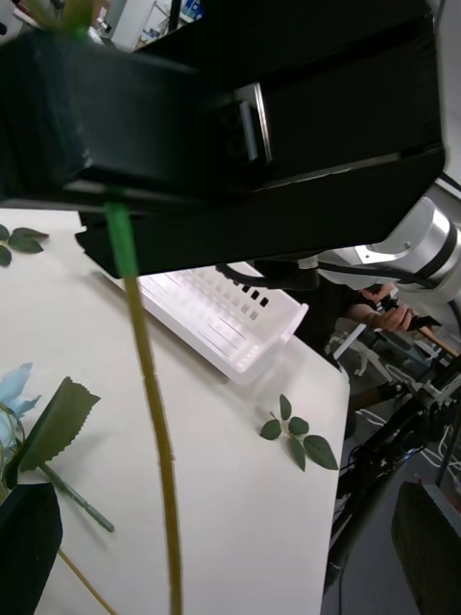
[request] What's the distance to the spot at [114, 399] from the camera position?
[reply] approximately 450 millimetres
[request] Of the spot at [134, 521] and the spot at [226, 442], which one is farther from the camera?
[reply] the spot at [226, 442]
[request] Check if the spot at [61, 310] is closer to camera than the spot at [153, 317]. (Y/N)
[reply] Y
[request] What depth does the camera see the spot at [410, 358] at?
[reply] approximately 3913 millimetres
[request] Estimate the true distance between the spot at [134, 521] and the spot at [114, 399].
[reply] approximately 146 millimetres
